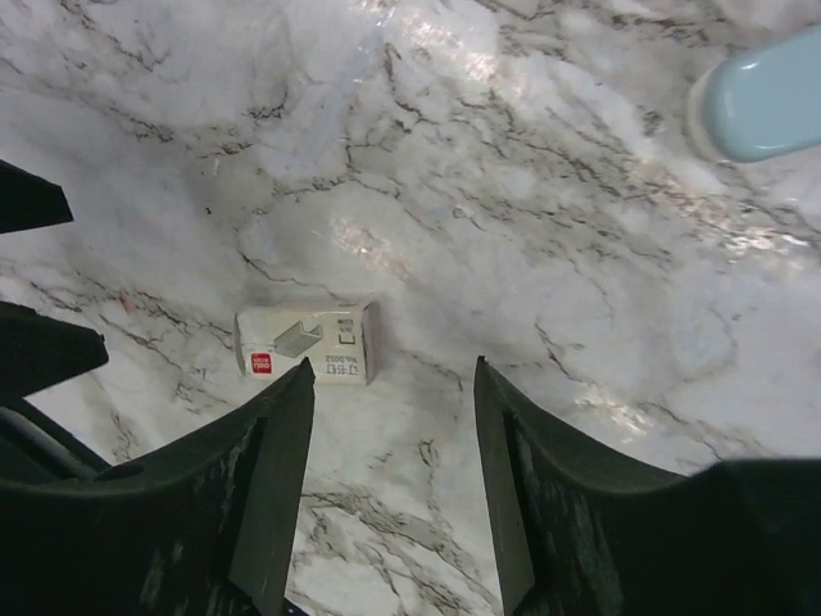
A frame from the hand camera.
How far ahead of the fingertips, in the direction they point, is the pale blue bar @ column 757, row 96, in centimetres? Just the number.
3.8

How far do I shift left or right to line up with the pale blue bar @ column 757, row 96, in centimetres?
9.2 to the right

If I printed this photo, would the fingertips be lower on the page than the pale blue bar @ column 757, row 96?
yes

